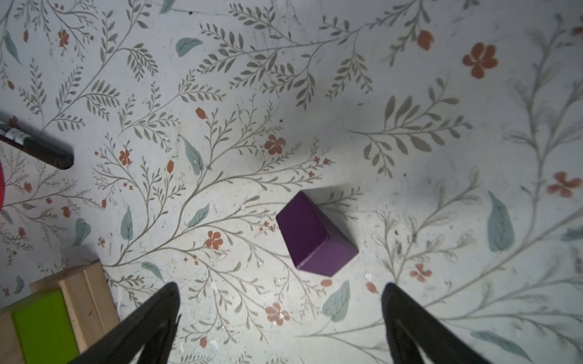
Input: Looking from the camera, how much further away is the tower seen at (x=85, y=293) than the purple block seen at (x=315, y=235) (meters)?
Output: about 0.065 metres
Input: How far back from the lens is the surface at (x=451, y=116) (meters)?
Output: about 0.122 metres
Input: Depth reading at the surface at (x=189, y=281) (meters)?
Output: about 0.182 metres
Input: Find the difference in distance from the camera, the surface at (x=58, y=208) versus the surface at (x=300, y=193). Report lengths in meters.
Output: about 0.063 metres
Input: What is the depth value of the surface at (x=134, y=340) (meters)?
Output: about 0.062 metres
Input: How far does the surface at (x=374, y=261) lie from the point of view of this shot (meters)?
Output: about 0.142 metres
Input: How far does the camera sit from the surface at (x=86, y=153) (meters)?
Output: about 0.192 metres
